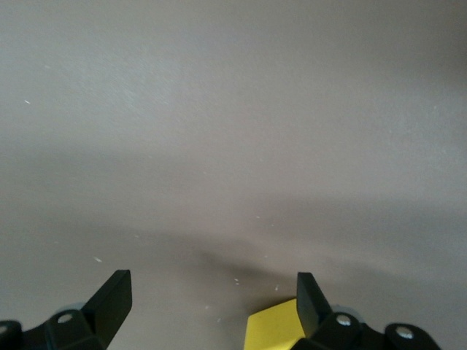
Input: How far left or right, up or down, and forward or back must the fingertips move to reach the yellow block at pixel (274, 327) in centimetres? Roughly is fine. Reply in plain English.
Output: It needs 4 cm right, 5 cm down and 3 cm forward.
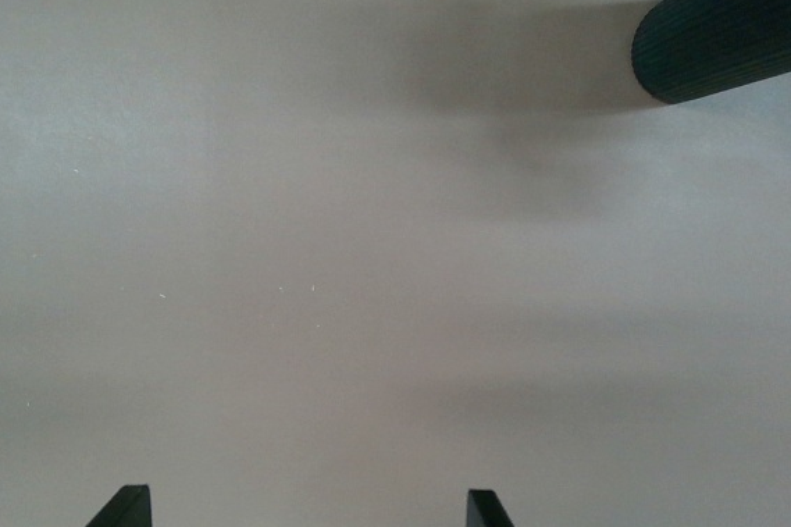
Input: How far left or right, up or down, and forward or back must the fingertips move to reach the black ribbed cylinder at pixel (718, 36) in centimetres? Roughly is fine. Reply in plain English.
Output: It needs 28 cm right, 23 cm up and 24 cm forward.
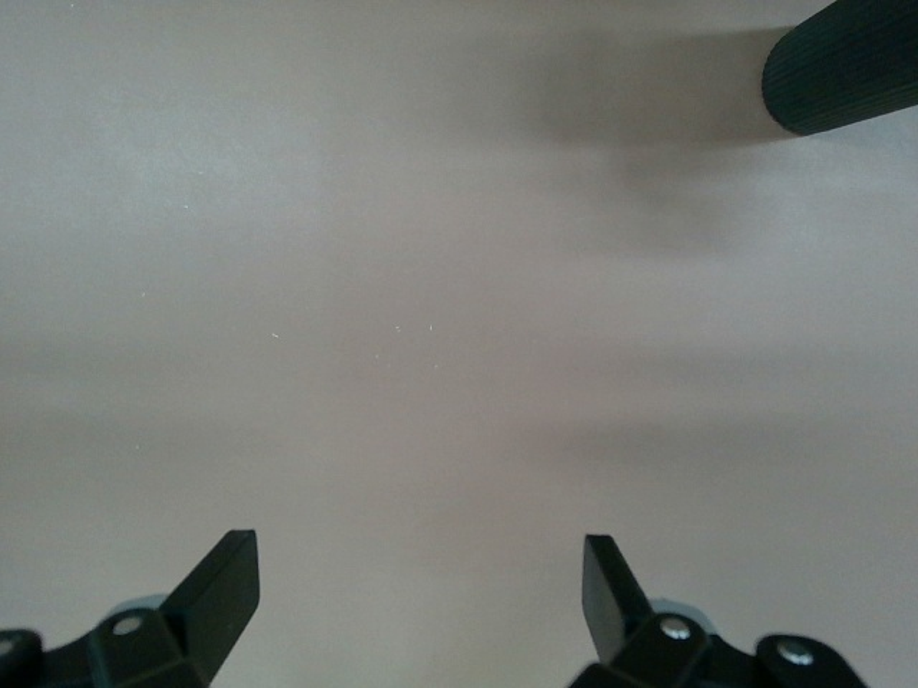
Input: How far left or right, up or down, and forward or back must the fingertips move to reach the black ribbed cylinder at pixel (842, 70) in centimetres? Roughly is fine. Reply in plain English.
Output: It needs 28 cm right, 23 cm up and 25 cm forward.
